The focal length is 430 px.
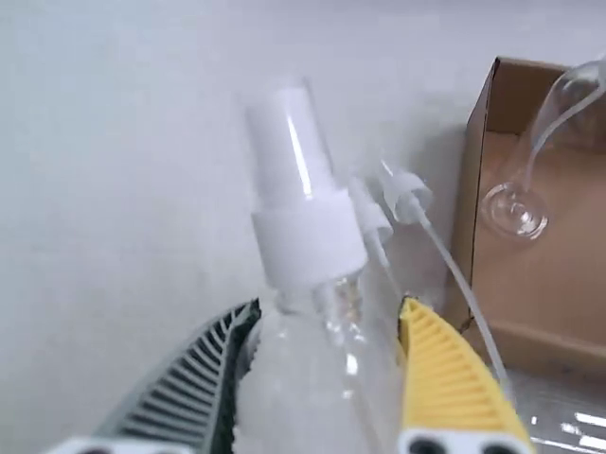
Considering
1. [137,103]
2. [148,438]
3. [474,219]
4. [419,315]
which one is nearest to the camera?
[148,438]

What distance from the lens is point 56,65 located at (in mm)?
325

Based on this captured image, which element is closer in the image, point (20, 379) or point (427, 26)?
point (20, 379)

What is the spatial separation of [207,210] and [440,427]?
7.81 inches

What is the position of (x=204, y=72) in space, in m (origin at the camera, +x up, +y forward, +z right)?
(0.118, 0.322, -0.076)

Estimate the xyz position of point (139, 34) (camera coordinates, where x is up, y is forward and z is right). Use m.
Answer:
(0.157, 0.347, -0.134)

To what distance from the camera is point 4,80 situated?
0.33m

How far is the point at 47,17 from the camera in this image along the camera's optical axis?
35.7 centimetres

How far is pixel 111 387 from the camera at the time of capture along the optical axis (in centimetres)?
21.9

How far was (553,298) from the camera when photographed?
0.735 ft

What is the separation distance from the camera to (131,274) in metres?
0.25

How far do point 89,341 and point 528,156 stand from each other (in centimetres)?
27.8

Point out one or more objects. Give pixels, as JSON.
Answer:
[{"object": "clear bottle", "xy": [312, 397]}]

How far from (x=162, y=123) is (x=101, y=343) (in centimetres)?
15.1

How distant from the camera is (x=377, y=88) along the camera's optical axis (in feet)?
1.00

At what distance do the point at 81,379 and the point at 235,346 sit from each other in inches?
5.50

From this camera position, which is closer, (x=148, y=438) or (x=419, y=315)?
(x=148, y=438)

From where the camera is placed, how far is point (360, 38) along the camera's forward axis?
1.077 feet
